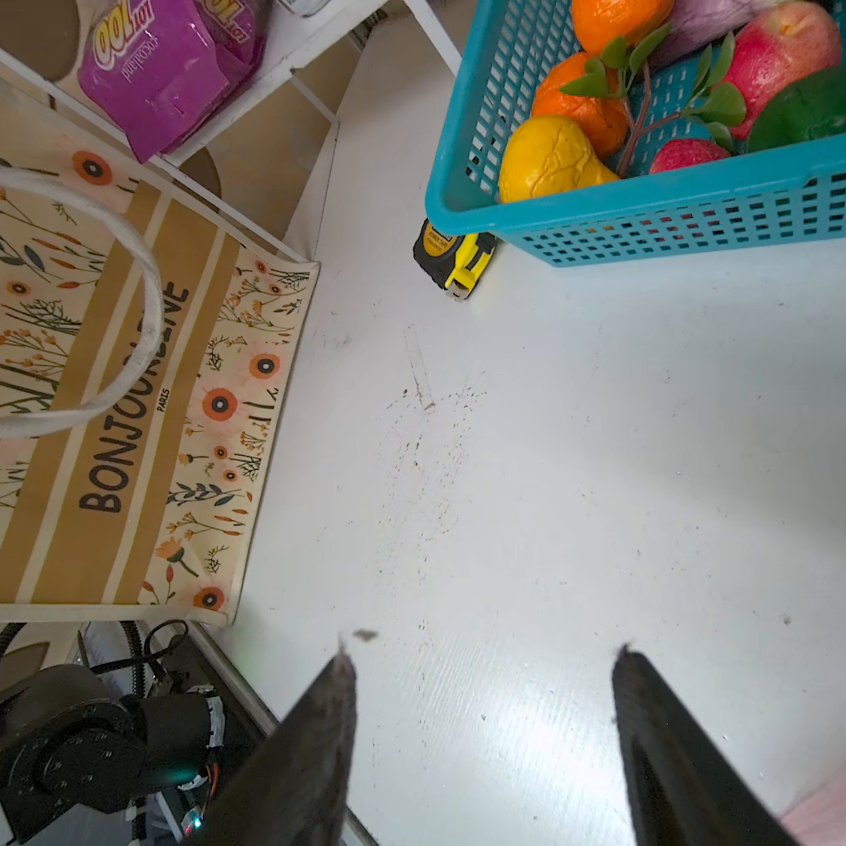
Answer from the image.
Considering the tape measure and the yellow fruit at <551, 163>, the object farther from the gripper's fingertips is the tape measure.
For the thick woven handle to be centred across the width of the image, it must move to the right.
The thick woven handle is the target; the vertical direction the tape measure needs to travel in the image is down.
